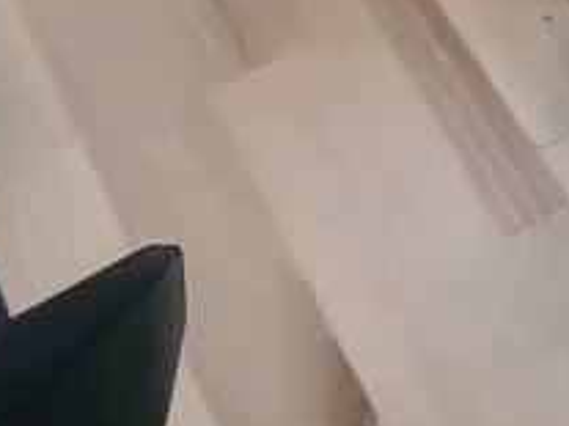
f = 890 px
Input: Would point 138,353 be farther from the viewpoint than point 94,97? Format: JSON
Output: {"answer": false}
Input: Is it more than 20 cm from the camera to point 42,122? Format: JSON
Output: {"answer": true}
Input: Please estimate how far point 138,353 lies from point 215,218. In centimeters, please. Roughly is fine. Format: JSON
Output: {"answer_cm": 22}
